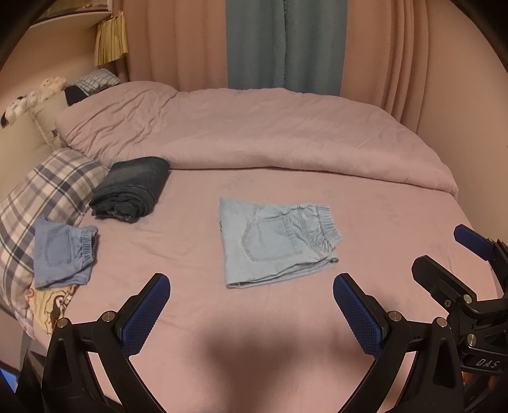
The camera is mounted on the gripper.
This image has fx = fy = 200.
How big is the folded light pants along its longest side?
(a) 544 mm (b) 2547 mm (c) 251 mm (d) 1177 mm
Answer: c
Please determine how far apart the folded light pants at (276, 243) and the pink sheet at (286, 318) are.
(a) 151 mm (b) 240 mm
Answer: a
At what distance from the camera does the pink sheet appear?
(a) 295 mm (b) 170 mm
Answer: a
